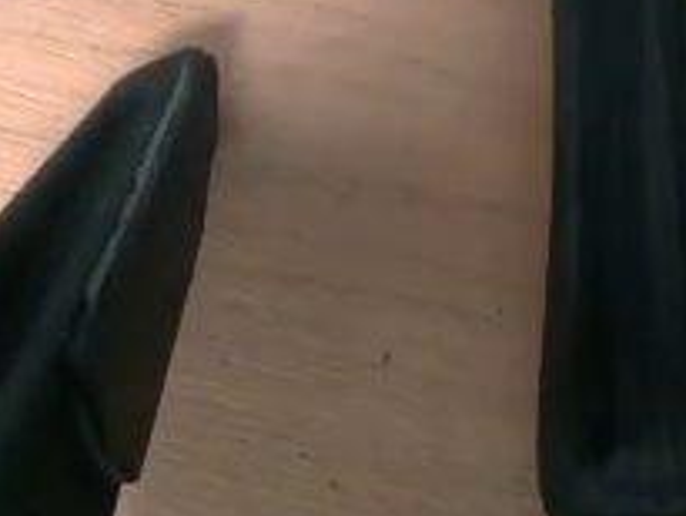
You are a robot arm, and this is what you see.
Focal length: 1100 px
I'd like the distance from the camera to the spot at pixel (x=48, y=51).
[A] 250 mm
[B] 147 mm
Answer: B
distance camera the spot at pixel (x=286, y=8)
[A] 214 mm
[B] 100 mm
[C] 146 mm
Answer: C
How far does the camera sit from the spot at pixel (x=316, y=8)?
[A] 73 mm
[B] 145 mm
Answer: B
I want to know how far the spot at pixel (x=28, y=105) is from the camera.
[A] 239 mm
[B] 147 mm
Answer: B
Between the spot at pixel (x=48, y=51) and the spot at pixel (x=316, y=8), how far is it?
[A] 53 mm
[B] 23 mm
[C] 35 mm
Answer: C
Could you tell me how far apart the spot at pixel (x=286, y=8) and the spot at pixel (x=28, y=105) really are?
[A] 35 mm
[B] 71 mm
Answer: A
